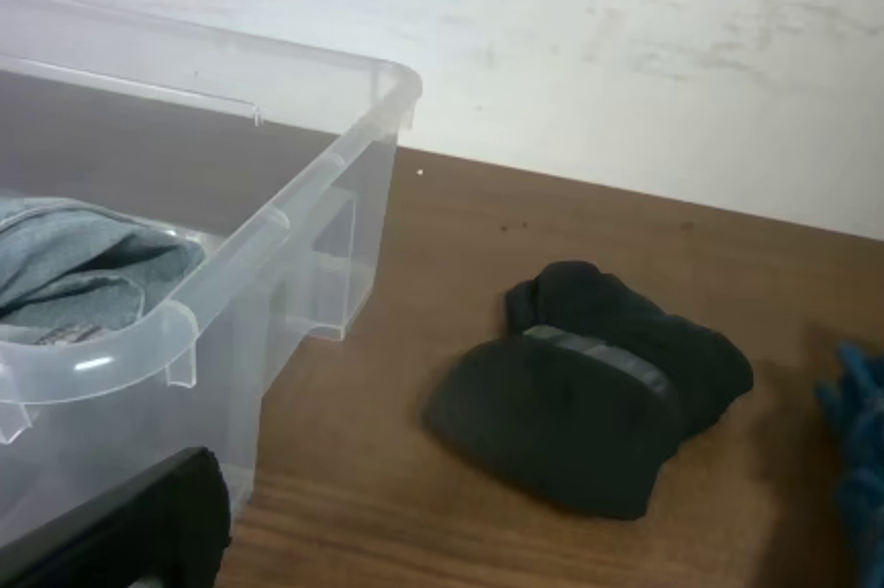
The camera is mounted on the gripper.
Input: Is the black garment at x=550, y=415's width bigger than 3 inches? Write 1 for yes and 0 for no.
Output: 1
